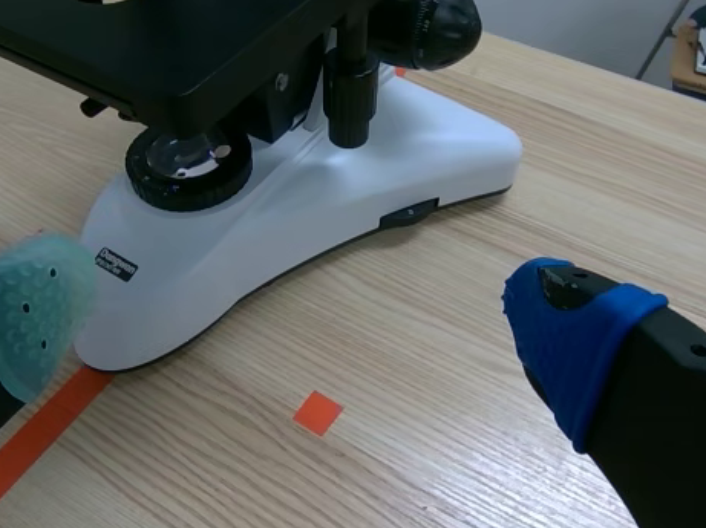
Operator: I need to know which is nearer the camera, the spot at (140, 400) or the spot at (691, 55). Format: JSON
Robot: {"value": "spot at (140, 400)"}
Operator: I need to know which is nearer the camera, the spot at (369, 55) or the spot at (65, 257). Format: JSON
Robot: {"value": "spot at (65, 257)"}
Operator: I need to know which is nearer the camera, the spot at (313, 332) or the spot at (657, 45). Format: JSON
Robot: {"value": "spot at (313, 332)"}
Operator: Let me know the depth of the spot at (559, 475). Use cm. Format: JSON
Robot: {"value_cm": 30.1}
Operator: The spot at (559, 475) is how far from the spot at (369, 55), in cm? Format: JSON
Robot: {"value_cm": 22.7}
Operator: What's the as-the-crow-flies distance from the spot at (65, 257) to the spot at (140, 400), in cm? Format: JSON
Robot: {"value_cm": 22.8}
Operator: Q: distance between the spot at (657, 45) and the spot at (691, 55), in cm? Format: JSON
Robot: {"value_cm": 22.4}
